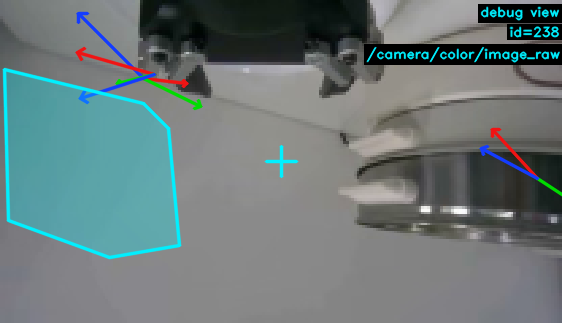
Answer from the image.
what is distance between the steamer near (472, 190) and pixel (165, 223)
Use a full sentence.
The distance of the steamer near (472, 190) from pixel (165, 223) is about 45.8 centimetres.
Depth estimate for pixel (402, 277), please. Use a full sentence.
From the lens, pixel (402, 277) is about 69.4 centimetres away.
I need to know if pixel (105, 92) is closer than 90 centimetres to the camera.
Yes
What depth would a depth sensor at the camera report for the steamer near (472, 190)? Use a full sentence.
The camera sees the steamer near (472, 190) at a depth of 27.4 centimetres.
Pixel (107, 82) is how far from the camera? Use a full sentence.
In this image, the depth of pixel (107, 82) is roughly 51.0 centimetres.
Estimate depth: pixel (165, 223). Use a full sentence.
From the lens, pixel (165, 223) is about 50.7 centimetres away.
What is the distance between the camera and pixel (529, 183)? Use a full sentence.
Pixel (529, 183) is at a depth of 25.6 centimetres.
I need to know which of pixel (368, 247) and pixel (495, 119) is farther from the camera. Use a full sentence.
Of pixel (368, 247) and pixel (495, 119), the one with the larger depth is pixel (368, 247).
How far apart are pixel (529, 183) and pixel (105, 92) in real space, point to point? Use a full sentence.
The vector from pixel (529, 183) to pixel (105, 92) has a length of 60.3 centimetres.
